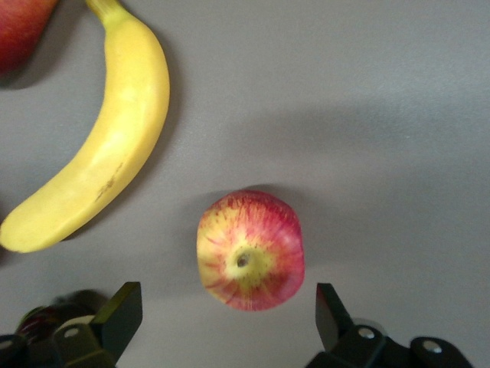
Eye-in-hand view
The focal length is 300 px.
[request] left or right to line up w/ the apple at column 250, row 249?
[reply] right
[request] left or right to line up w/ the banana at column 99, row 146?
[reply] left
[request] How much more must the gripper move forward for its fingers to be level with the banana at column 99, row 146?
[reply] approximately 1 inch
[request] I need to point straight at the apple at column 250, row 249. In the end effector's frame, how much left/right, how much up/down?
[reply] 1.2 cm right, then 2.7 cm up
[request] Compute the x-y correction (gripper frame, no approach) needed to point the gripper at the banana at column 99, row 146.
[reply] 8.1 cm left, then 8.6 cm up
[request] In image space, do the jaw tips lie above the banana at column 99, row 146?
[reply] no
